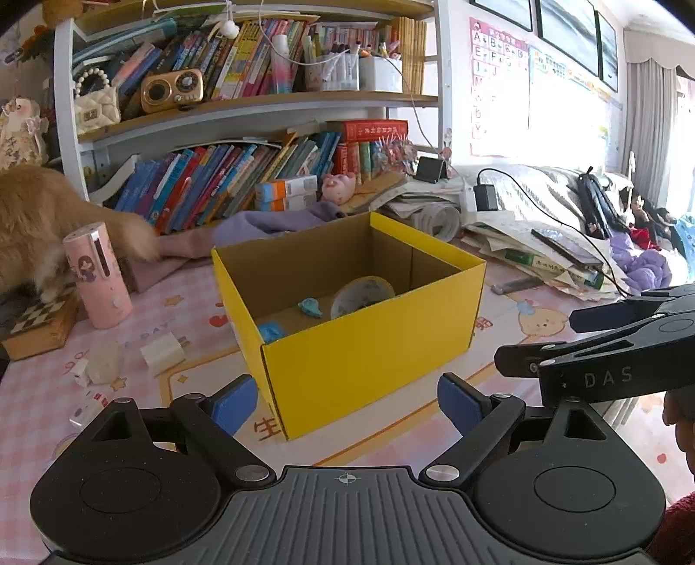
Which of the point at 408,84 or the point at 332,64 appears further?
the point at 408,84

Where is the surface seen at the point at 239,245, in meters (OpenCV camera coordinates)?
(-0.139, -0.070, 0.390)

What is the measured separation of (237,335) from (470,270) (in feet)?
0.868

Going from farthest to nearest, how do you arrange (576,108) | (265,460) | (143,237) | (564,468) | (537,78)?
1. (576,108)
2. (537,78)
3. (143,237)
4. (265,460)
5. (564,468)

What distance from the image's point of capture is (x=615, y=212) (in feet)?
4.582

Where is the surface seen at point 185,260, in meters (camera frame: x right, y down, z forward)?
(-0.335, -0.082, 0.602)

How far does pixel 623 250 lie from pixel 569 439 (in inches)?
68.09

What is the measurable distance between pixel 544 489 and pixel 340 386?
0.236 metres

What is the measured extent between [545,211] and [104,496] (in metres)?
1.580

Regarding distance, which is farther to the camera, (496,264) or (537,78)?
(537,78)

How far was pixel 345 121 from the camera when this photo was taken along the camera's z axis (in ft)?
2.652

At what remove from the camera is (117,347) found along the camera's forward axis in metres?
0.357

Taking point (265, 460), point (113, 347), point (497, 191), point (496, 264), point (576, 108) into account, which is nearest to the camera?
point (265, 460)

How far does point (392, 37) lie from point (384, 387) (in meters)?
0.916

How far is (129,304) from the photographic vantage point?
472 millimetres

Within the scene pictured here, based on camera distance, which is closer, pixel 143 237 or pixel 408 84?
pixel 143 237

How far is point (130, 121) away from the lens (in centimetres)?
47.5

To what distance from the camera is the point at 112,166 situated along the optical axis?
68.0 cm

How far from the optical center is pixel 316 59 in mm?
601

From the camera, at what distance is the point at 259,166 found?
2.399ft

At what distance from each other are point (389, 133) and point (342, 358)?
0.820 m

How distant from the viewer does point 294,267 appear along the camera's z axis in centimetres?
44.4

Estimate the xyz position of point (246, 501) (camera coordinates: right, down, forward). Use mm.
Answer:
(-19, 38, 51)
